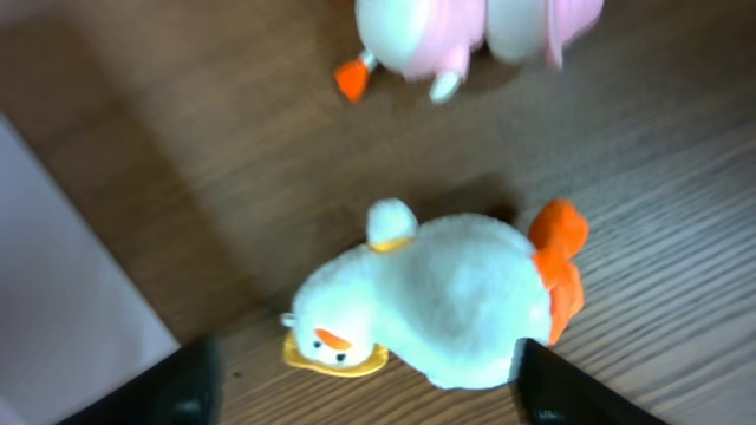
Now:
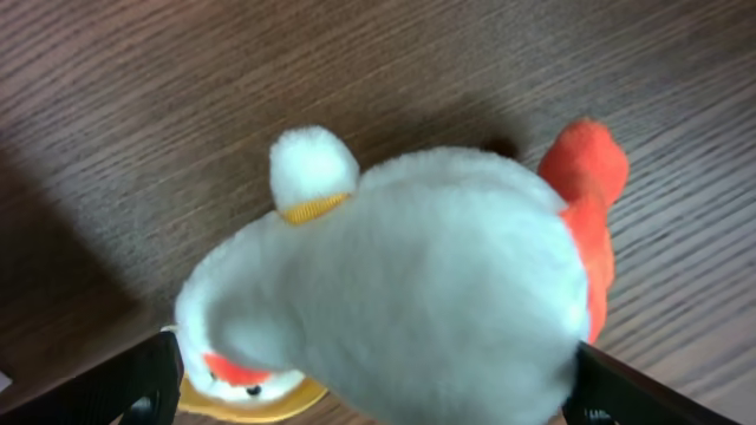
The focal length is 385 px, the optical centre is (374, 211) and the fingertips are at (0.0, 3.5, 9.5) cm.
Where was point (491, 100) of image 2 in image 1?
[501, 179]
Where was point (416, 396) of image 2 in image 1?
[446, 347]
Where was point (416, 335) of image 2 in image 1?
[450, 319]
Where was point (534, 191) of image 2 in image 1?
[519, 243]
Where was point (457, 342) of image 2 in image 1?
[468, 320]
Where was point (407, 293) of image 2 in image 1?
[445, 296]
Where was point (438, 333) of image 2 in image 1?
[458, 315]
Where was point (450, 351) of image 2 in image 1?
[464, 325]
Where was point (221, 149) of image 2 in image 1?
[325, 206]
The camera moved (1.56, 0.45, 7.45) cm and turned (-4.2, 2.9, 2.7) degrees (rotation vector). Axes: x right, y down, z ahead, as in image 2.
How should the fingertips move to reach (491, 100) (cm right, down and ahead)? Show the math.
Match in image 1: (501, 179)
Lens distortion: small
Corrected for the turn = (501, 179) rotated by (4.2, -2.9, -2.7) degrees = (479, 146)
Disparity in y = 146 - 100 = 46 px
Pixels from centre = 146 - 211 = -65 px
Depth = (focal length * move down - pixels from centre * move ahead) / disparity = (385 * 0.45 - (-65) * 7.45) / 46 = (173.25 - (-484.25)) / 46 = 657.5 / 46 = 14.3 cm
Right of the camera = (x - centre x) * depth / focal length = (491 - 374) * 14.3 / 385 = 4.3 cm
Down from the camera = (y - centre y) * depth / focal length = (100 - 211) * 14.3 / 385 = -4.1 cm
Offset = (right, down, depth) - fingertips = (4.3, -4.1, 14.3) - (0.0, 3.5, 9.5) = (4.3, -7.6, 4.8) cm
Between the fingers? no
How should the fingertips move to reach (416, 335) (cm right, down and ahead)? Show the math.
Match in image 1: (450, 319)
Lens distortion: small
Corrected for the turn = (450, 319) rotated by (4.2, -2.9, -2.7) degrees = (433, 285)
Disparity in y = 285 - 335 = -50 px
Pixels from centre = 285 - 211 = 74 px
Depth = (focal length * move down - pixels from centre * move ahead) / disparity = (385 * 0.45 - 74 * 7.45) / (-50) = (173.25 - 551.3) / (-50) = -378.05 / (-50) = 7.6 cm
Right of the camera = (x - centre x) * depth / focal length = (416 - 374) * 7.6 / 385 = 0.8 cm
Down from the camera = (y - centre y) * depth / focal length = (335 - 211) * 7.6 / 385 = 2.4 cm
Offset = (right, down, depth) - fingertips = (0.8, 2.4, 7.6) - (0.0, 3.5, 9.5) = (0.8, -1.1, -1.9) cm
Between the fingers? maybe
